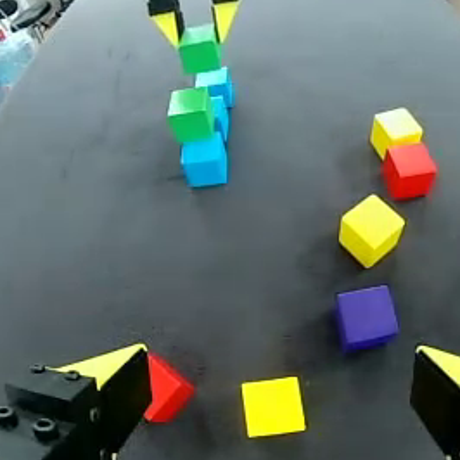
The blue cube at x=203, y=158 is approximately 3.3 cm in width.
